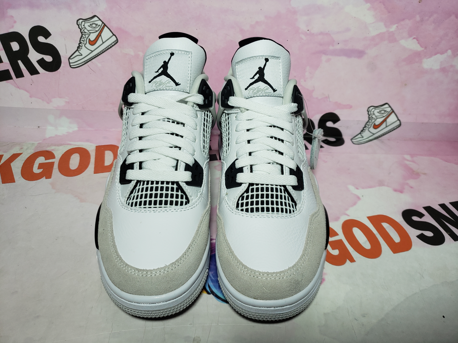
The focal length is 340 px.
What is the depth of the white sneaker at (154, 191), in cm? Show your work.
Edges: (163, 33), (150, 317)
True size across the view ≈ 27.0 cm
Apparent size = √((163 - 150)² + (317 - 33)²) = 284 px
Distance = focal length × true size / apparent size = 340 × 27.0 / 284 = 32.3 cm
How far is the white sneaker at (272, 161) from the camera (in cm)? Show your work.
Edges: (270, 38), (270, 319)
True size across the view ≈ 27.5 cm
Apparent size = 319 - 38 = 281 px
Distance = focal length × true size / apparent size = 340 × 27.5 / 281 = 33.3 cm
